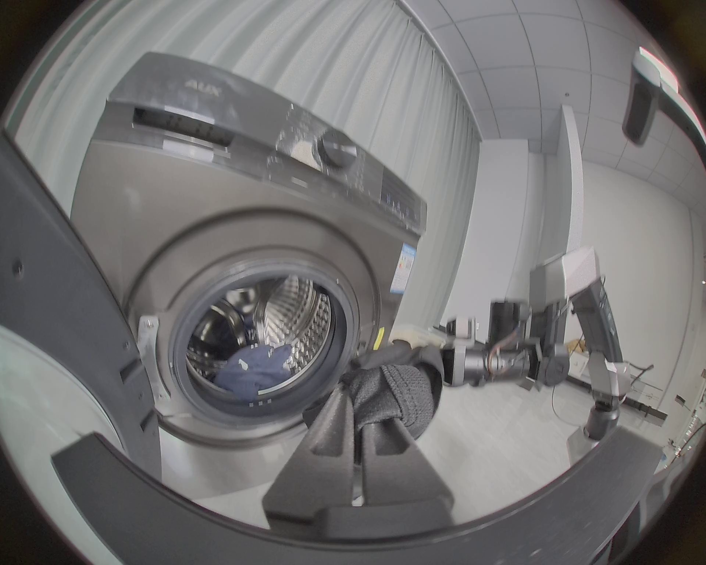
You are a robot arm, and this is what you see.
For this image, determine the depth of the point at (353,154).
The camera is 25.5 cm from the point at (353,154).
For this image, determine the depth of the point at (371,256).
The camera is 36.5 cm from the point at (371,256).
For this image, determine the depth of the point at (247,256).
The camera is 22.5 cm from the point at (247,256).
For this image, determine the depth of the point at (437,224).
The camera is 152.9 cm from the point at (437,224).
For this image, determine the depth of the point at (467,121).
The camera is 161.9 cm from the point at (467,121).
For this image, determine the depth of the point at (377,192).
The camera is 31.9 cm from the point at (377,192).
